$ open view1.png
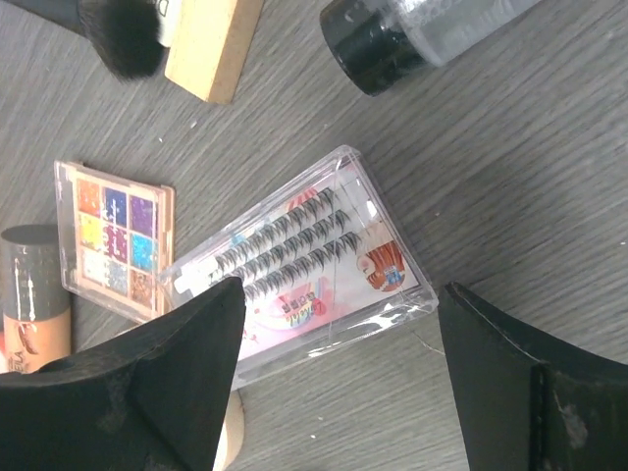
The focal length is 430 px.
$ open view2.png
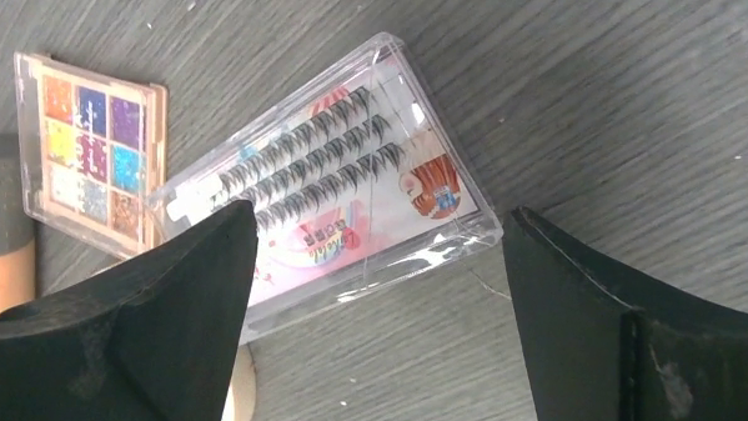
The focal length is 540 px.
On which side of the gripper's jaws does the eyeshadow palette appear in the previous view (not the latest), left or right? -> left
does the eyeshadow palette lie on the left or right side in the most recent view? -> left
